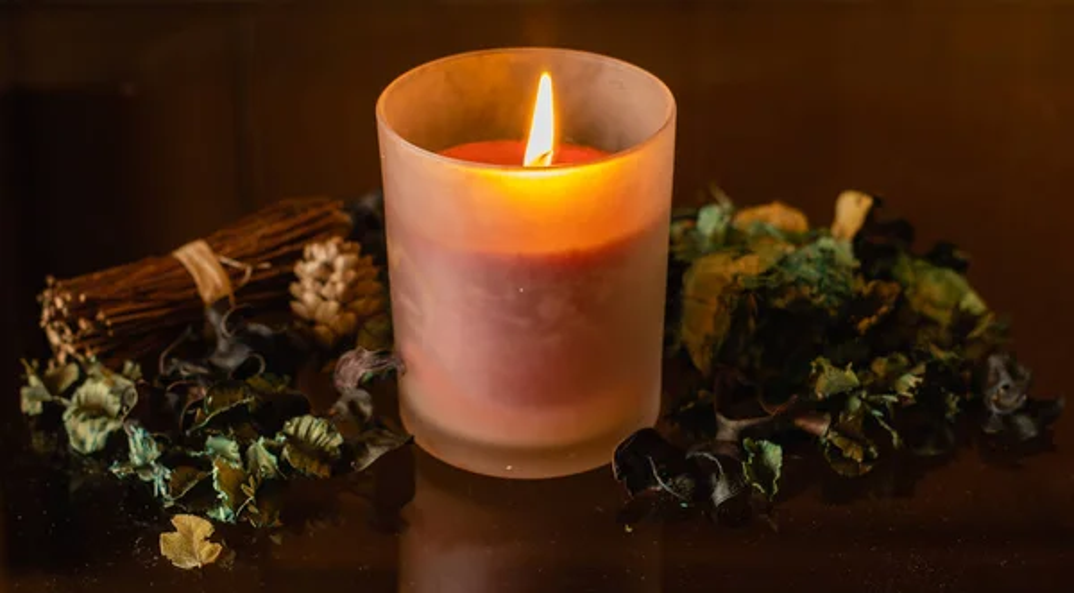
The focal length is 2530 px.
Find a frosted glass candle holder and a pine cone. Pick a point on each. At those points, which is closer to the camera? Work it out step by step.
Frosted glass candle holder: at (527, 260), depth ~ 64.8 cm
Pine cone: at (335, 291), depth ~ 71.9 cm
Compare the depths: 64.8 < 71.9
Closer: frosted glass candle holder
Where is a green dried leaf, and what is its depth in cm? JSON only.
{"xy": [713, 301], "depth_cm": 71.1}
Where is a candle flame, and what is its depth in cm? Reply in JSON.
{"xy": [541, 128], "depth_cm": 67.4}
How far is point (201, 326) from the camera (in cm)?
72.6
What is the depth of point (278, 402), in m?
0.683
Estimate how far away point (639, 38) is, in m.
0.931
